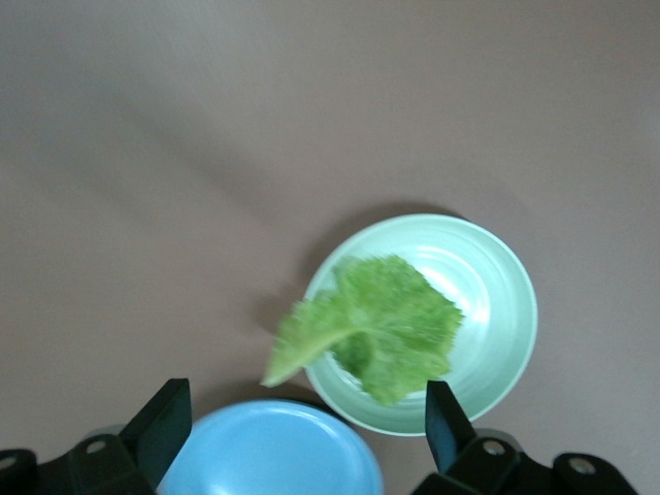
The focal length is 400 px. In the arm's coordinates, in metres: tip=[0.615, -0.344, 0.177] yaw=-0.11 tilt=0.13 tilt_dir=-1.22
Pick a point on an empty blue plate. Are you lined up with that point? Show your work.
Empty blue plate: pixel (270, 455)
Spot straight below the gripper: (308, 290)
Gap right in the image ~ -0.042 m
Gap up in the image ~ -0.170 m
Image right, in the arm's axes = (cos(yaw), sin(yaw)) = (cos(-0.11), sin(-0.11)) = (0.994, -0.110)
Image up, in the arm's axes = (-sin(yaw), cos(yaw)) = (0.110, 0.994)
Move = gap right * image right + gap up * image up = -0.042 * (0.994, -0.110) + (-0.170) * (0.110, 0.994) = (-0.060, -0.164) m
Target = tip + move = (0.615, -0.344) + (-0.060, -0.164) = (0.555, -0.508) m
Length of the move = sqrt((-0.060)**2 + (-0.164)**2) = 0.175 m
Lined up (within 0.02 m)? 0.175 >= 0.02, so no
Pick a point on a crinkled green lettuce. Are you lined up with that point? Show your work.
Crinkled green lettuce: pixel (380, 324)
Spot straight below the gripper: (308, 290)
Gap right in the image ~ 0.058 m
Gap up in the image ~ -0.034 m
Image right, in the arm's axes = (cos(yaw), sin(yaw)) = (cos(-0.11), sin(-0.11)) = (0.994, -0.110)
Image up, in the arm's axes = (-sin(yaw), cos(yaw)) = (0.110, 0.994)
Move = gap right * image right + gap up * image up = 0.058 * (0.994, -0.110) + (-0.034) * (0.110, 0.994) = (0.054, -0.040) m
Target = tip + move = (0.615, -0.344) + (0.054, -0.040) = (0.669, -0.384) m
Length of the move = sqrt(0.054**2 + (-0.040)**2) = 0.067 m
Lined up (within 0.02 m)? 0.067 >= 0.02, so no
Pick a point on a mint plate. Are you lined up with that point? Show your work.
Mint plate: pixel (495, 299)
Spot straight below the gripper: (308, 290)
Gap right in the image ~ 0.161 m
Gap up in the image ~ -0.019 m
Image right, in the arm's axes = (cos(yaw), sin(yaw)) = (cos(-0.11), sin(-0.11)) = (0.994, -0.110)
Image up, in the arm's axes = (-sin(yaw), cos(yaw)) = (0.110, 0.994)
Move = gap right * image right + gap up * image up = 0.161 * (0.994, -0.110) + (-0.019) * (0.110, 0.994) = (0.158, -0.037) m
Target = tip + move = (0.615, -0.344) + (0.158, -0.037) = (0.773, -0.381) m
Length of the move = sqrt(0.158**2 + (-0.037)**2) = 0.162 m
Lined up (within 0.02 m)? 0.162 >= 0.02, so no
